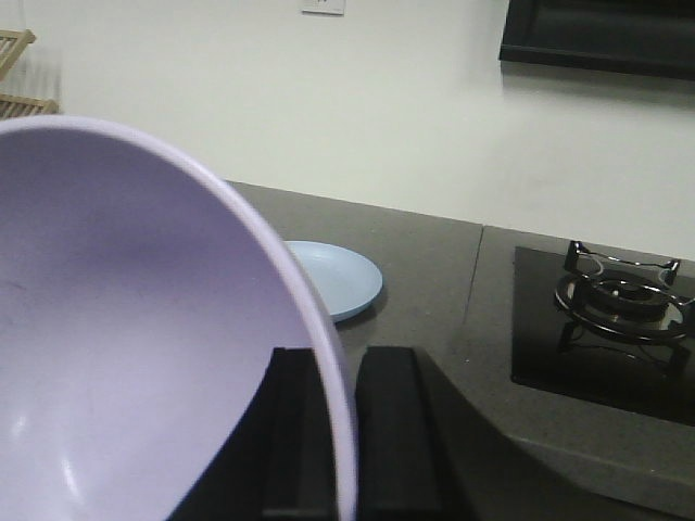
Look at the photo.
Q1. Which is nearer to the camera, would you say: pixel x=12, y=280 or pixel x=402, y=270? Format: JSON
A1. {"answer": "pixel x=12, y=280"}

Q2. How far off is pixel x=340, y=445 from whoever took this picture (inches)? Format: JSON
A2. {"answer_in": 3.3}

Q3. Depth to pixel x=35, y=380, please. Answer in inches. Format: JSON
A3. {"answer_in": 6.2}

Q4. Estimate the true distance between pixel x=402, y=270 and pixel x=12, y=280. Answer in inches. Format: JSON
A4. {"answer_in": 28.2}

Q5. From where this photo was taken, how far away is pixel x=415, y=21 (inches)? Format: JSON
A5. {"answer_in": 38.8}

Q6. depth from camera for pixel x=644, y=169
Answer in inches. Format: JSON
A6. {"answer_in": 37.8}

